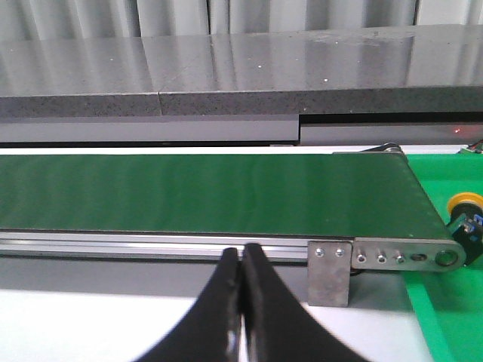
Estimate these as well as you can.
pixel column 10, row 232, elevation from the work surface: 6.9 cm
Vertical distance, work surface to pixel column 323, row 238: 6.7 cm
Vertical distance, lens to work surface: 25.5 cm
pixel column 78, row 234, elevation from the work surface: 6.8 cm
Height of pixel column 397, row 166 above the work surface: 6.8 cm
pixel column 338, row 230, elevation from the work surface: 6.9 cm
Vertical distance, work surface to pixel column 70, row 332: 0.0 cm
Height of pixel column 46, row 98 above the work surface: 9.3 cm
